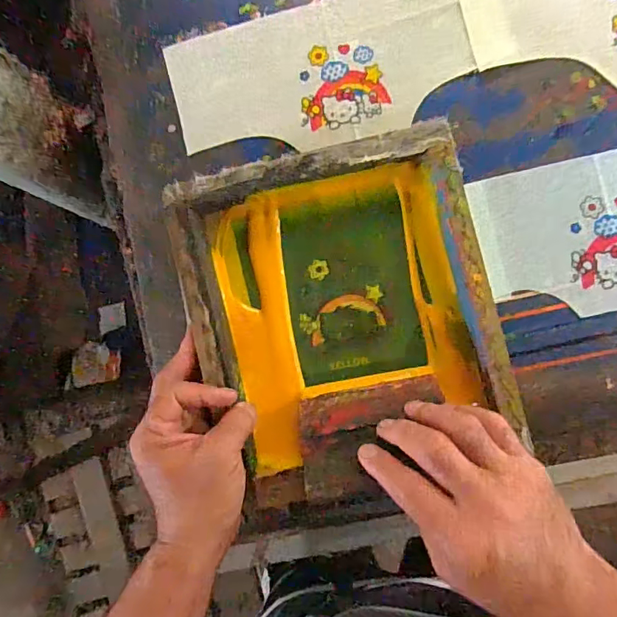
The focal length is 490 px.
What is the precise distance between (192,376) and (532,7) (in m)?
0.439

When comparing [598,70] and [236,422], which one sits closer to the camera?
[236,422]

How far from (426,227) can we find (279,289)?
0.463 feet

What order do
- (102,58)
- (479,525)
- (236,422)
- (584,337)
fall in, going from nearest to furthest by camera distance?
(479,525) → (236,422) → (584,337) → (102,58)

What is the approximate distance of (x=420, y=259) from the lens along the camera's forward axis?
0.430 m

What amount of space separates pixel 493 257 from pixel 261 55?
283 mm

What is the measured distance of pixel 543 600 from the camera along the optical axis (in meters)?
0.297

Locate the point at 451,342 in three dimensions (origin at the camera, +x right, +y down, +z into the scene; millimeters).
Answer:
(124, 29, 421)

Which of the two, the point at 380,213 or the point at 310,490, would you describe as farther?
the point at 380,213

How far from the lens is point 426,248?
42.8 cm

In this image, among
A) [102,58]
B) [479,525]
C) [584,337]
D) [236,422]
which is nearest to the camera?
[479,525]

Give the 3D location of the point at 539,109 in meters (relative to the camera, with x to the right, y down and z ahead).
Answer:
(0.201, -0.174, 0.425)

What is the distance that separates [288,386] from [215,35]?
33.5 cm

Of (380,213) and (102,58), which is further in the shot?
(102,58)

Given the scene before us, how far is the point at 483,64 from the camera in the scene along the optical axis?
431 millimetres

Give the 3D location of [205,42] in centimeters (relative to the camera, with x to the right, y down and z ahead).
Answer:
(-9.8, -25.2, 46.2)

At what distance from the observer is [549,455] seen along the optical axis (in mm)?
417

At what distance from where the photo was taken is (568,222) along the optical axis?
42.1 cm

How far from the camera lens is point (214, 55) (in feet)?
1.513

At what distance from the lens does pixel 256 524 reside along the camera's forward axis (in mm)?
387

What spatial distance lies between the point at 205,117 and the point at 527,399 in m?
0.387

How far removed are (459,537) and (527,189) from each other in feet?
0.957

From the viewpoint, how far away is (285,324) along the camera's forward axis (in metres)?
0.439
